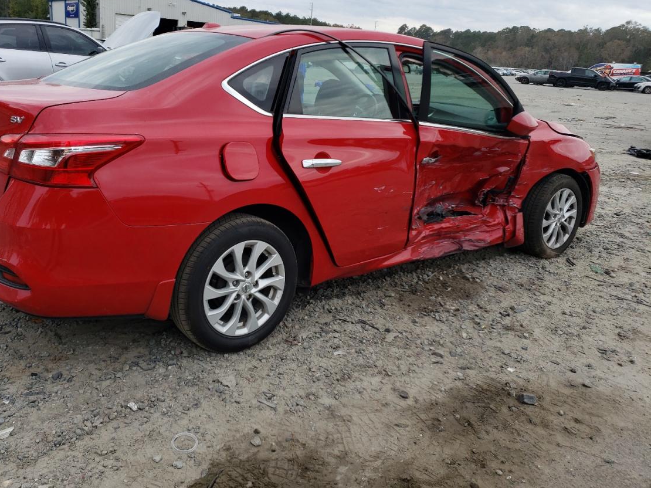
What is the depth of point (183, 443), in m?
2.314
